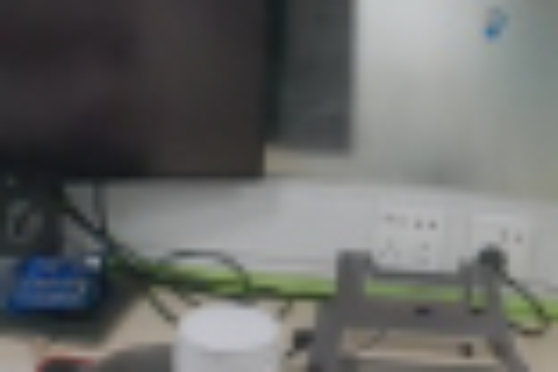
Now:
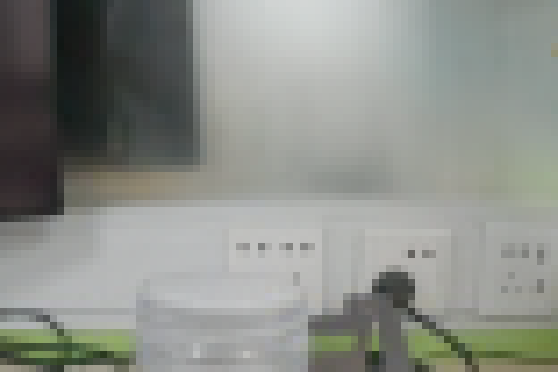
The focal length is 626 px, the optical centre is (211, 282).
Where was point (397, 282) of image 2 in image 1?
[494, 255]
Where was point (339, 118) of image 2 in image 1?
[461, 130]
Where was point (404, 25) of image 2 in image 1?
[513, 66]
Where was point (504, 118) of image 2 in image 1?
out of view
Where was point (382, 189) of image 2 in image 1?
[487, 186]
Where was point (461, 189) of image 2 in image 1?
[544, 192]
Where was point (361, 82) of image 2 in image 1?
[479, 105]
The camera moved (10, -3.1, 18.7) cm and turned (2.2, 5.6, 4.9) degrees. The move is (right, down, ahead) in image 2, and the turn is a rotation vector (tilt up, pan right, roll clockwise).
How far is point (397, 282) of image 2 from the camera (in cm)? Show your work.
Match in image 1: (494, 255)
Lens distortion: too large to triangulate
Depth ≈ 52.2 cm
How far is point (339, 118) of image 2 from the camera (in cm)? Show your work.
Match in image 1: (461, 130)
Lens distortion: too large to triangulate
Depth ≈ 53.5 cm
